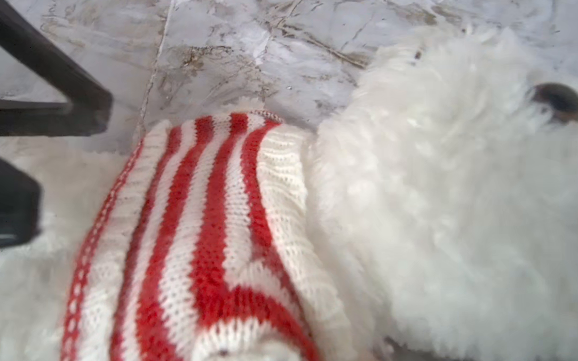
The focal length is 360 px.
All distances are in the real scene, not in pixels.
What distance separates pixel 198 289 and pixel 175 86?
21.6 centimetres

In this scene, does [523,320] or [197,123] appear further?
[197,123]

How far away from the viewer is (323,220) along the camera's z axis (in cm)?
12.5

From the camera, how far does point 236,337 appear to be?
8.1 cm

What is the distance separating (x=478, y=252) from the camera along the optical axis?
0.113 m

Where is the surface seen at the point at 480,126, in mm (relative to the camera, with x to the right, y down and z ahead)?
(59, -17, 121)

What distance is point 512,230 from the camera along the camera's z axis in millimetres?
113

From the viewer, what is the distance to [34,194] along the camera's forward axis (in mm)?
73

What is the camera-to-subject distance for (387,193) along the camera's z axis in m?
0.122

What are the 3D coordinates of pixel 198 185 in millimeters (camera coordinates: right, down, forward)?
(-34, 2, 129)

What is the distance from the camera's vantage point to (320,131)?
144 mm

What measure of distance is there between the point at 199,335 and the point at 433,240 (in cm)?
7.4

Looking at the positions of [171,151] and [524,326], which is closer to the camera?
[524,326]

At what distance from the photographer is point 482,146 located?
11.9cm

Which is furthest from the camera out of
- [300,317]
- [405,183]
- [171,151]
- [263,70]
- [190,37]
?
[190,37]

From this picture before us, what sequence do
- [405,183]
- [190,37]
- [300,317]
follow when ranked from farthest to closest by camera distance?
1. [190,37]
2. [405,183]
3. [300,317]

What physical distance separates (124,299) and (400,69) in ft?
0.383

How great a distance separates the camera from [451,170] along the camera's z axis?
0.390 feet

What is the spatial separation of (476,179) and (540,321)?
1.53 inches

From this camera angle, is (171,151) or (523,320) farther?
(171,151)

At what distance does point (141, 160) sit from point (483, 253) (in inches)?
5.13

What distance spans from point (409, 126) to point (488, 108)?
0.024 meters

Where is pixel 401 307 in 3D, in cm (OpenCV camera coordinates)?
(3.4, 3.7, 12.2)
